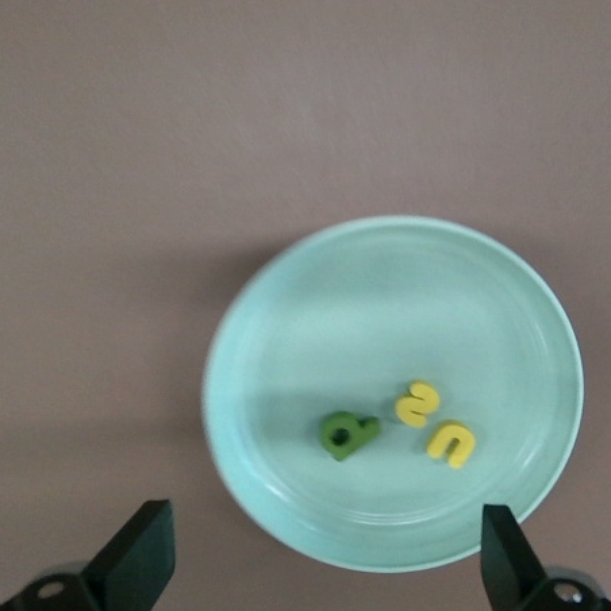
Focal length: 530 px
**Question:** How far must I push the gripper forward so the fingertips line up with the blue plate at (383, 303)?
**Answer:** 4.9 inches

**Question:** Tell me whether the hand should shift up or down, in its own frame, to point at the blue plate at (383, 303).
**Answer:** Up

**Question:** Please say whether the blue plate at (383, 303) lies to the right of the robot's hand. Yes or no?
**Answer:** Yes

